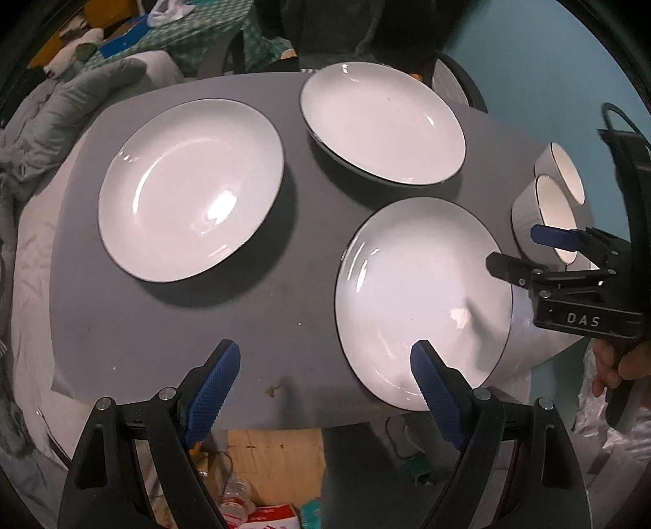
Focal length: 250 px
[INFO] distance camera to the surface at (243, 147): 0.194 m
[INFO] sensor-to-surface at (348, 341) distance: 0.187 m
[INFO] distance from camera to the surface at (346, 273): 0.191 m
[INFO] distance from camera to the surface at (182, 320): 0.189 m
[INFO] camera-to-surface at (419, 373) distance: 0.101 m
